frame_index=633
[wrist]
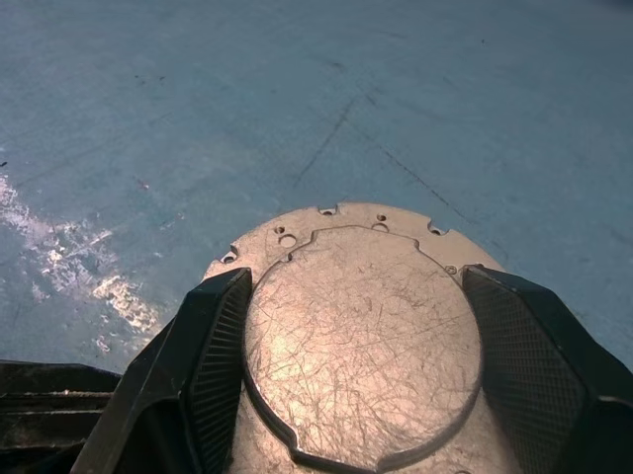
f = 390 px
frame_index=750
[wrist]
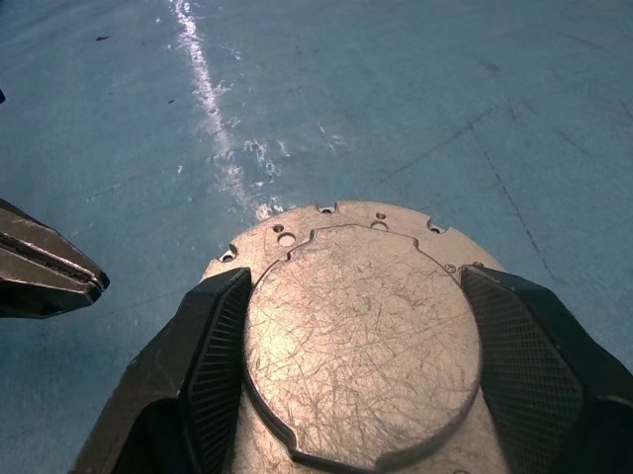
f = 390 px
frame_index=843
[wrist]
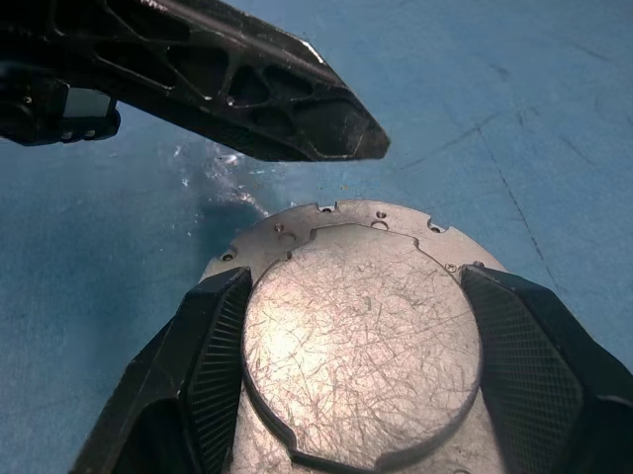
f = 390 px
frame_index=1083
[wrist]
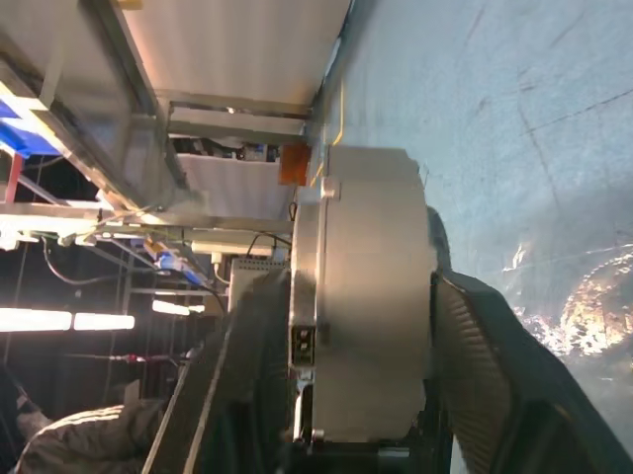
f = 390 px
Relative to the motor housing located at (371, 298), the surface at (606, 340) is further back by 7.0 centimeters.
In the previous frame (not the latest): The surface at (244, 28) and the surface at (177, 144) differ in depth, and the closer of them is the surface at (244, 28).
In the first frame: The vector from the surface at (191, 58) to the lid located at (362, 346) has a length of 24.1 centimeters.
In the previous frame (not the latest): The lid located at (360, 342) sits 8.6 centimeters from the camera.
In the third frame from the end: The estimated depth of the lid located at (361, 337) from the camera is 8.8 centimeters.
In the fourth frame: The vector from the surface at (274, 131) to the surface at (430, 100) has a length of 88.9 centimeters.
